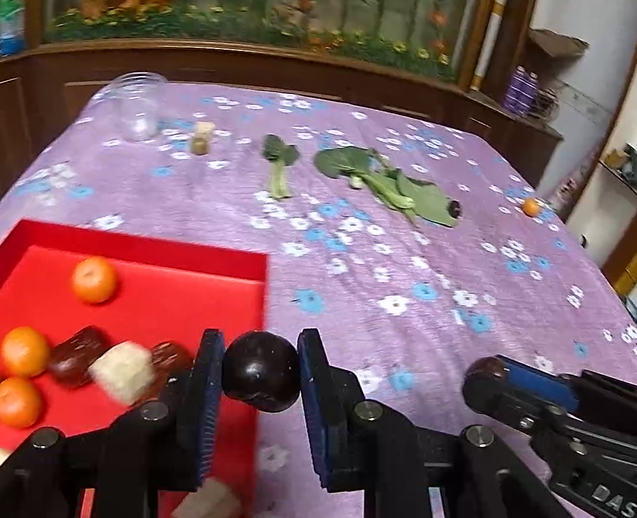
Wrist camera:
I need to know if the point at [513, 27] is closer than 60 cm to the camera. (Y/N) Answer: N
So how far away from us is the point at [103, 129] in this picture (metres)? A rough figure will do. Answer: Estimated at 0.46 m.
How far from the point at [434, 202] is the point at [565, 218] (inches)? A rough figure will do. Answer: Looks like 49 in.
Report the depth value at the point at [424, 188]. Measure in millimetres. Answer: It's 534 mm away.
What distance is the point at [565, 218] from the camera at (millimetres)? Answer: It's about 1347 mm away.
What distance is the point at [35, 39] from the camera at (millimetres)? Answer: Its depth is about 890 mm.
